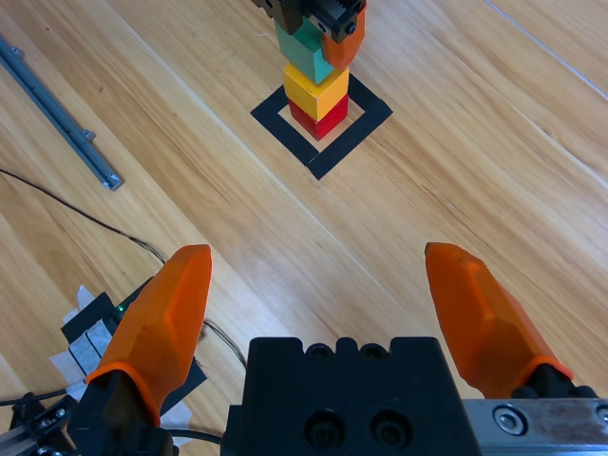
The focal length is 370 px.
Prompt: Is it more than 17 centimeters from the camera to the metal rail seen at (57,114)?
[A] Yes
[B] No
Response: A

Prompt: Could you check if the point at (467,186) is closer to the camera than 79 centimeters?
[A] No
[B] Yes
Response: B

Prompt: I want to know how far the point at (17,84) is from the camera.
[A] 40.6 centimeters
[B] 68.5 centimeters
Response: A

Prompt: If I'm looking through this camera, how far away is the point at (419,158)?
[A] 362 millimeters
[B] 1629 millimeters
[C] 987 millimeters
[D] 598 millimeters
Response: A

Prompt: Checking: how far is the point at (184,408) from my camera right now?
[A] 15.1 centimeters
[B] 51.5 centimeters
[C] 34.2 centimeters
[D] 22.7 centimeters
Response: C

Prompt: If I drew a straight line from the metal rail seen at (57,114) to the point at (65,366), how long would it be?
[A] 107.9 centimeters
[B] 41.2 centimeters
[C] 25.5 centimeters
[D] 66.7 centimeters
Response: C

